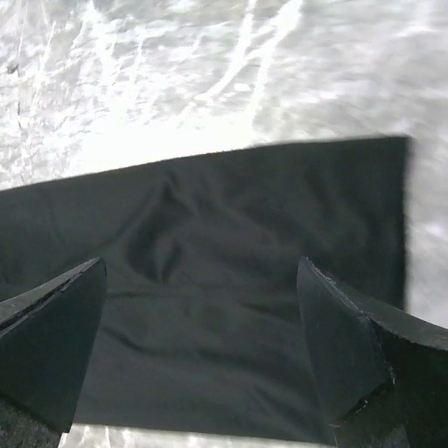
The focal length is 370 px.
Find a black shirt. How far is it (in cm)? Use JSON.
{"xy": [215, 280], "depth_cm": 27.3}
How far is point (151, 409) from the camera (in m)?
0.300
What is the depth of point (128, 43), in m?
0.276
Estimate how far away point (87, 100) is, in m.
0.292
